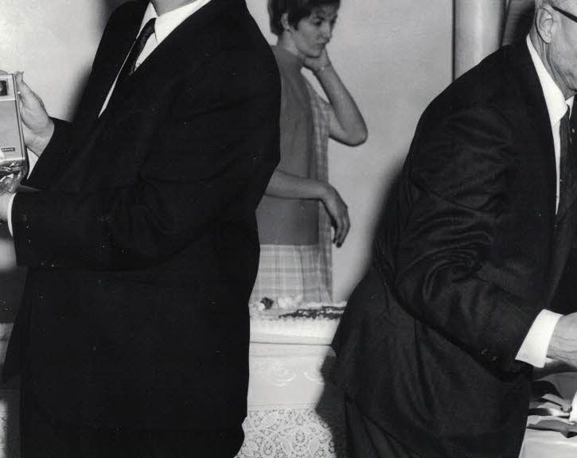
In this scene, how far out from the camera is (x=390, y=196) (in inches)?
174

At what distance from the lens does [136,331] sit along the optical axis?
1.78 meters

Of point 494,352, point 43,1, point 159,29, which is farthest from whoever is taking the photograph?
point 43,1

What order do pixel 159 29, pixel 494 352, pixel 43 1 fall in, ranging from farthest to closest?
pixel 43 1 > pixel 159 29 > pixel 494 352

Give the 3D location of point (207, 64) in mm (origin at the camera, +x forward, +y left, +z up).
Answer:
(1770, 132, 270)

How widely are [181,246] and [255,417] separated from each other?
90 cm

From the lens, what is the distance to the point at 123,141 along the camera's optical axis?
1782mm

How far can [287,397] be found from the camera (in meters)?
2.54

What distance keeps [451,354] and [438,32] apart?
2873mm

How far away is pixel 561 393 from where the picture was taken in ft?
6.95

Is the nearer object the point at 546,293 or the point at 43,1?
the point at 546,293

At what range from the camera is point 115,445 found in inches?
70.8

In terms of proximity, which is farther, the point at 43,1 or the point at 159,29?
the point at 43,1

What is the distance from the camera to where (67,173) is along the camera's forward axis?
185 centimetres

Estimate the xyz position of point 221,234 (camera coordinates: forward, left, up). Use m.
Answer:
(1.86, 0.11, -0.01)

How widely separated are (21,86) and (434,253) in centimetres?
85

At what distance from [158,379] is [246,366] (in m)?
0.18

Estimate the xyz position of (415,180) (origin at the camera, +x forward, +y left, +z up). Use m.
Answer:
(1.69, -0.20, 0.08)

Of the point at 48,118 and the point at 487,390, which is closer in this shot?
the point at 487,390

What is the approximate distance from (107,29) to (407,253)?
796mm

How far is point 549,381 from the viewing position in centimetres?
221

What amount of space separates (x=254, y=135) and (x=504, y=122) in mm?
417

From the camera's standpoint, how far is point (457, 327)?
1.59 meters
